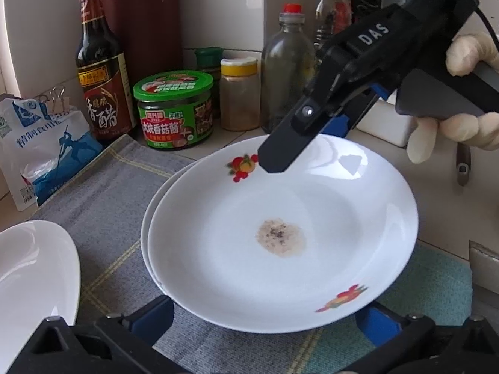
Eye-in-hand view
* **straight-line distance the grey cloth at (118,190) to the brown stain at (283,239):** 18.9 cm
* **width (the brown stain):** 3.7 cm
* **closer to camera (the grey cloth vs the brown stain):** the brown stain
